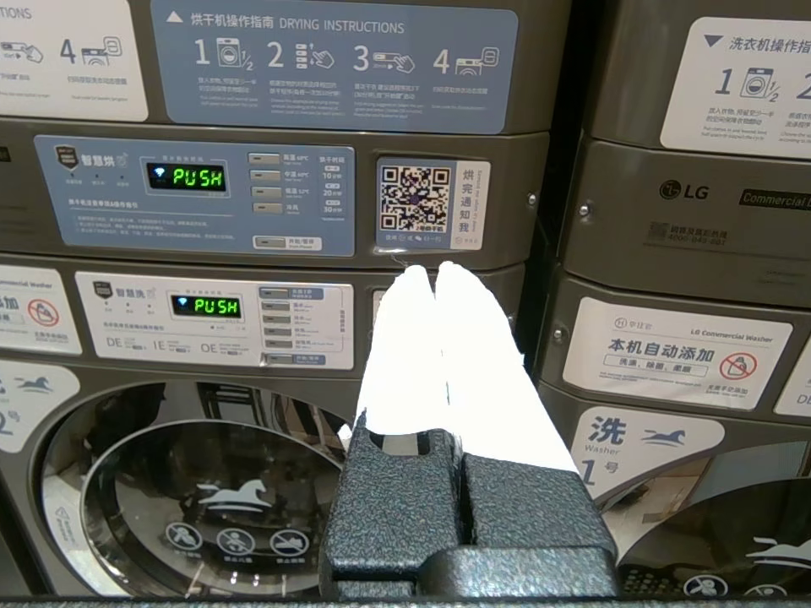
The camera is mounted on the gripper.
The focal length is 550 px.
The real width of the QR code sticker located at [414, 191] is roughly 6.2 cm.
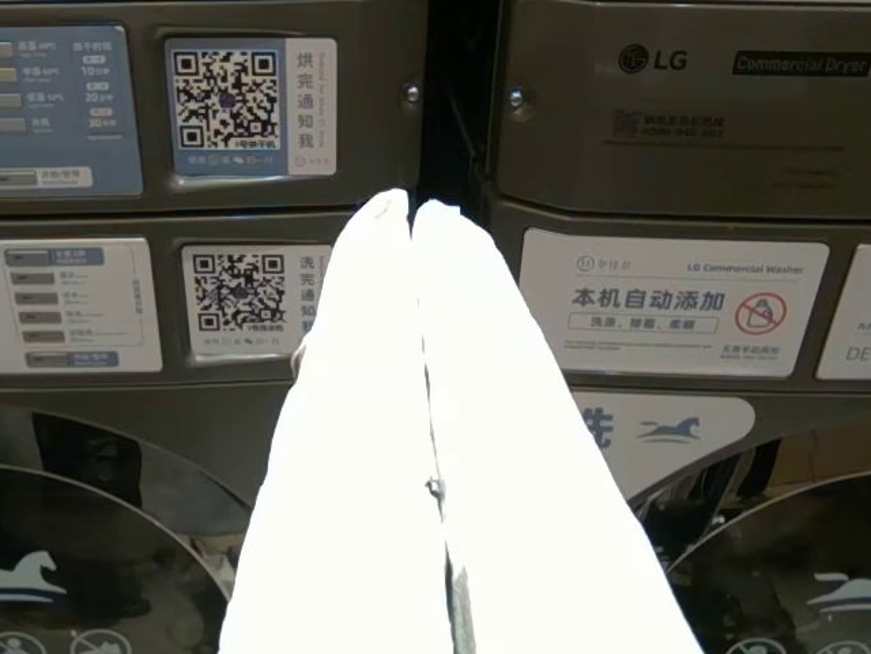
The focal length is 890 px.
The real width of the QR sticker located at [222, 76] is roughly 6.2 cm.
